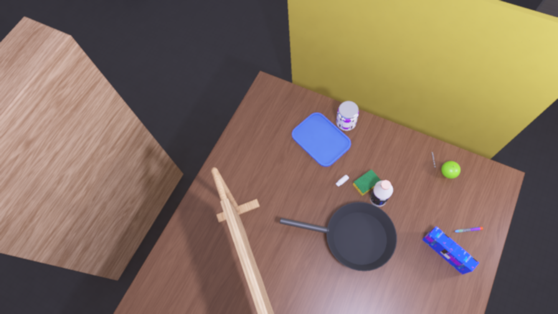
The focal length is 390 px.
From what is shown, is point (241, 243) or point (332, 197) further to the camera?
point (332, 197)

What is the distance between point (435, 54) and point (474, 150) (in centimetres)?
69.8

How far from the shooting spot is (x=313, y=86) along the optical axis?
2218 millimetres

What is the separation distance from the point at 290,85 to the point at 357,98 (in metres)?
0.58

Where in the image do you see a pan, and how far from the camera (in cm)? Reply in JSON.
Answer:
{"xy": [357, 235], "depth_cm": 140.5}

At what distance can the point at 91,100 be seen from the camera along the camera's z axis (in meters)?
1.48

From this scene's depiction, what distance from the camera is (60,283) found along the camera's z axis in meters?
2.24

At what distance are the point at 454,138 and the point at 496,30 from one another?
0.76 meters

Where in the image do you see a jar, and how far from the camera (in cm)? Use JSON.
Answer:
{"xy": [347, 115], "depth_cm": 148.1}

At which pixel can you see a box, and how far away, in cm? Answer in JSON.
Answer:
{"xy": [450, 251], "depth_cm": 128.4}

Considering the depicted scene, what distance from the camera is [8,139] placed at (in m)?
1.22

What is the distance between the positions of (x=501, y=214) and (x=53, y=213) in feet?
5.48

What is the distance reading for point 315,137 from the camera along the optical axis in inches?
61.74

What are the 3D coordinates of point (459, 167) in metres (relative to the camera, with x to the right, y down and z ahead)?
(0.654, 0.037, 1.433)

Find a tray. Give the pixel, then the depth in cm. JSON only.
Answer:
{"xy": [321, 139], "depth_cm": 156.2}

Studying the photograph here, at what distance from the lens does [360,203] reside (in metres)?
1.41

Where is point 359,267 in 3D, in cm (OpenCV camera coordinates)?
(27.2, 37.5, 134.0)

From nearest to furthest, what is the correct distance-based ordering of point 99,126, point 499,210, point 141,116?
point 499,210 < point 99,126 < point 141,116

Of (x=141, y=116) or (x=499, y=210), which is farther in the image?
(x=141, y=116)

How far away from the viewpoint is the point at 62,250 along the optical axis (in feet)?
5.49

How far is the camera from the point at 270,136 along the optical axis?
5.201ft
